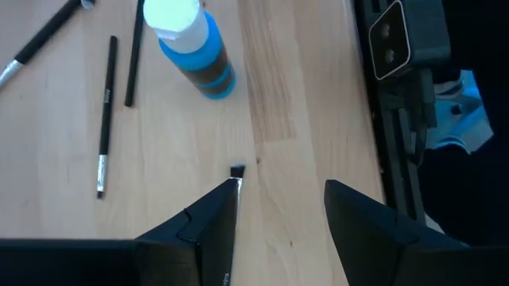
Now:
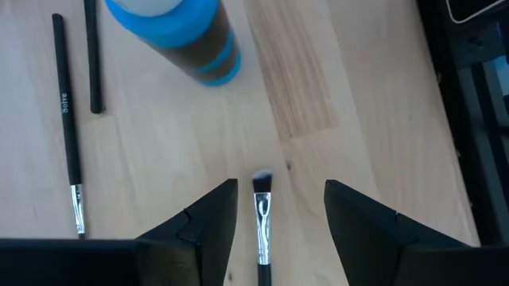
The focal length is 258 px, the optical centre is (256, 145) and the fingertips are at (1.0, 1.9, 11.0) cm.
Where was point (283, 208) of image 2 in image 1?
[250, 192]
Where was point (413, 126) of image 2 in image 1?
[349, 145]
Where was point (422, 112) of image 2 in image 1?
[356, 136]
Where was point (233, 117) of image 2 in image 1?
[223, 122]
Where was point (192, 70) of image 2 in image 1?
[199, 85]
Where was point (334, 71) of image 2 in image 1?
[298, 99]
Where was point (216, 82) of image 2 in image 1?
[215, 96]
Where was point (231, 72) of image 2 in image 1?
[226, 91]
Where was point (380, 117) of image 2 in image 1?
[326, 136]
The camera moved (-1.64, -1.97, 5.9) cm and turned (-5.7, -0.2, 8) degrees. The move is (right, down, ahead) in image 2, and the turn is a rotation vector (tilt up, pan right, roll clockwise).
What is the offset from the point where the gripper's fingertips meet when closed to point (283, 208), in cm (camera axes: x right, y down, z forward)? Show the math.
Same point in image 1: (250, 192)
Lens distortion: small
Without the rotation = (250, 192) rotated by (5.7, 0.2, -8) degrees = (256, 166)
Shift in y = 166 - 208 = -42 px
Pixels from centre = 166 - 145 = 21 px
Depth = (focal length * move down - pixels from centre * move ahead) / shift = (258 * (-1.97) - 21 * 5.9) / (-42) = (-508.26 - 123.9) / (-42) = -632.16 / (-42) = 15.1 cm
Right of the camera = (x - centre x) * depth / focal length = (283 - 256) * 15.1 / 258 = 1.6 cm
Down from the camera = (y - centre y) * depth / focal length = (208 - 145) * 15.1 / 258 = 3.7 cm
Offset = (right, down, depth) - fingertips = (1.6, 3.7, 15.1) - (1.0, 1.9, 11.0) = (0.6, 1.8, 4.1) cm
Between the fingers? no
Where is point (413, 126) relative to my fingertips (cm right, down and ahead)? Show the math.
Same point in image 1: (349, 145)
Lens distortion: small
Without the rotation = (349, 145) rotated by (5.7, 0.2, -8) degrees = (348, 106)
Shift in x = 348 - 413 = -65 px
Pixels from centre = 348 - 256 = 92 px
Depth = (focal length * move right - pixels from centre * move ahead) / shift = (258 * (-1.64) - 92 * 5.9) / (-65) = (-423.12 - 542.8) / (-65) = -965.92 / (-65) = 14.9 cm
Right of the camera = (x - centre x) * depth / focal length = (413 - 256) * 14.9 / 258 = 9.1 cm
Down from the camera = (y - centre y) * depth / focal length = (126 - 145) * 14.9 / 258 = -1.1 cm
Offset = (right, down, depth) - fingertips = (9.1, -1.1, 14.9) - (1.0, 1.9, 11.0) = (8.1, -3.0, 3.9) cm
Between the fingers? no
